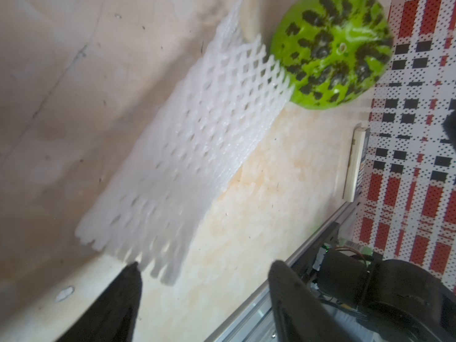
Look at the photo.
Q1. If we only count the gripper's forward direction, how far is the fruit from the fingertips in metres? No need to be exact. Format: JSON
A1. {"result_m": 0.08}

Q2. Which way, up or down in the wrist camera picture, should the jaws move so they point straight at the fruit? Format: JSON
A2. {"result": "up"}

Q3. how much do we shift the wrist sideways to center the fingers on the fruit
Measure in metres. No need to be exact. Format: JSON Count right as positive.
A3. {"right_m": 0.08}

